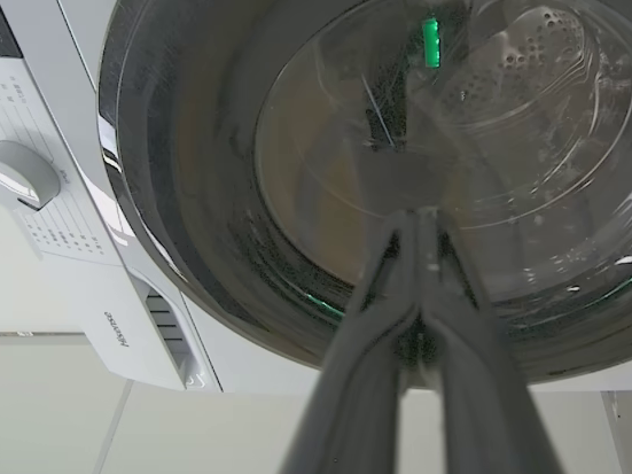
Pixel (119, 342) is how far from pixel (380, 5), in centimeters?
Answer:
about 44.3 cm
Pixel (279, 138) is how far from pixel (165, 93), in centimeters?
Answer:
about 8.2 cm
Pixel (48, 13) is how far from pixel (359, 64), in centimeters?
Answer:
about 20.3 cm
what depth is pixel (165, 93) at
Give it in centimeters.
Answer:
about 34.0 cm
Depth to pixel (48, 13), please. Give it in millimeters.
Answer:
about 384 mm
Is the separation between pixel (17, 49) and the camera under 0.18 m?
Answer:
no
